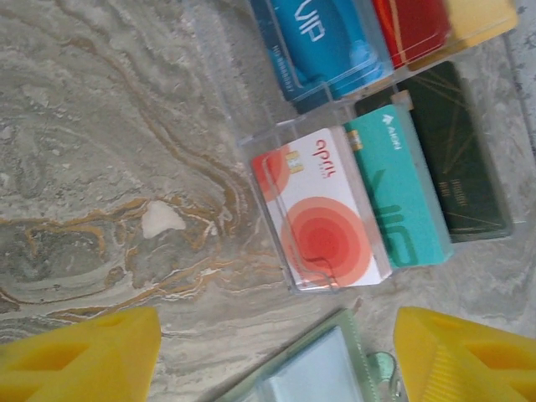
Sideways and up-down adjustment to point the claw at the red card at pixel column 415, row 25? No need to be exact.
Right: 3 in and up: 3 in.
What's the remaining forward stroke to the teal card at pixel column 382, row 136? No need to be exact.
4 in.
In the left-right direction, how far is the teal card at pixel column 382, row 136 from the fingers? No need to be exact.
Right: 2 in.
How much more must the gripper move forward for its fingers to be level with the red card at pixel column 415, row 25? No need to be exact.
4 in.
